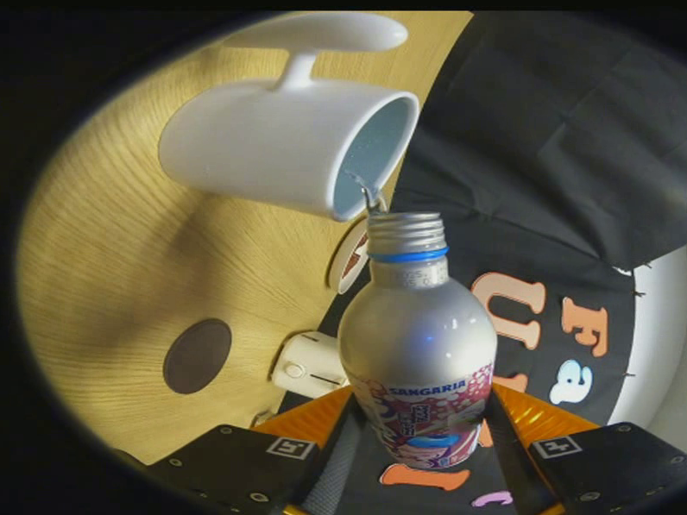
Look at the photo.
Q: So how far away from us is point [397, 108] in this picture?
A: Looks like 10.0 cm.
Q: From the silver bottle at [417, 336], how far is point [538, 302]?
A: About 95.6 cm, straight-line.
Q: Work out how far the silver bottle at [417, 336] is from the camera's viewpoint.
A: It's roughly 8.9 cm from the lens.
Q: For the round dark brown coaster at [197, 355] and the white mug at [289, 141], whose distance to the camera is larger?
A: Farther: the round dark brown coaster
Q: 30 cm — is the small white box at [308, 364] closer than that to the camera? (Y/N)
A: N
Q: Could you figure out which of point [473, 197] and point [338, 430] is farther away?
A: Probably point [473, 197].
